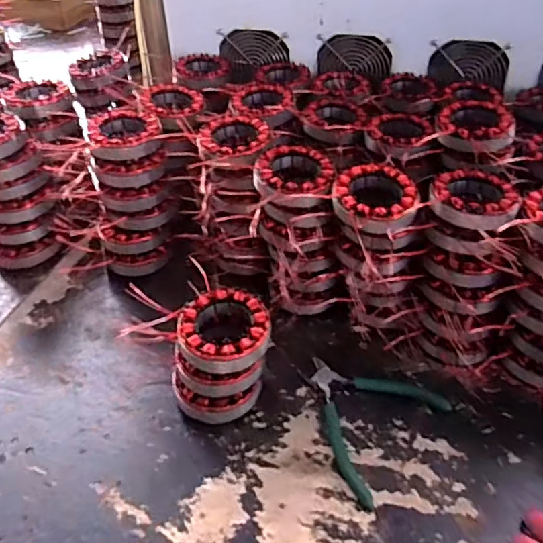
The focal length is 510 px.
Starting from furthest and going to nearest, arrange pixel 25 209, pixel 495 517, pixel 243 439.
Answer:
pixel 25 209 → pixel 243 439 → pixel 495 517

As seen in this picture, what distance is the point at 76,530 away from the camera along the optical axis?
0.476m

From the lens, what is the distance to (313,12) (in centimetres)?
70.5

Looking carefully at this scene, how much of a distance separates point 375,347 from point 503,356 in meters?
0.134

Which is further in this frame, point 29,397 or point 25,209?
point 25,209

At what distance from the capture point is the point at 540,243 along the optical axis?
0.478 meters

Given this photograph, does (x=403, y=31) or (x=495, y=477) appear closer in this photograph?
(x=495, y=477)

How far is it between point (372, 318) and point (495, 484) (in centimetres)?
18.9

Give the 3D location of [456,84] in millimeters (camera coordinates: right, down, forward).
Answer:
(273, -276, 702)

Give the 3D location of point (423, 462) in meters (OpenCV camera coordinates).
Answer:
(0.143, 0.169, 0.509)

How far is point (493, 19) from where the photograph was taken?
92.3 centimetres

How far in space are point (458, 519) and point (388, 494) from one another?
5.9 centimetres

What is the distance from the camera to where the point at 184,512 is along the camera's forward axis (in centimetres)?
48.5

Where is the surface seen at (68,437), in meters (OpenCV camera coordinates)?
(-0.191, 0.150, 0.539)

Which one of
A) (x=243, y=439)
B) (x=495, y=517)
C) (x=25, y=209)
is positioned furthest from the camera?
(x=25, y=209)

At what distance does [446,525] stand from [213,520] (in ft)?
0.639

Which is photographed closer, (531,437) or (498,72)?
(531,437)

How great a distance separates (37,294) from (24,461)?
0.215 metres

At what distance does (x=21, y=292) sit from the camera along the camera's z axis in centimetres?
67.6

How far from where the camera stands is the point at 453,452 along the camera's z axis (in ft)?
1.688

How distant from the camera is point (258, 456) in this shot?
51.9 centimetres

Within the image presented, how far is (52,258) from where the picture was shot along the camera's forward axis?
72.1cm

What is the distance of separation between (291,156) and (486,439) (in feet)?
1.131
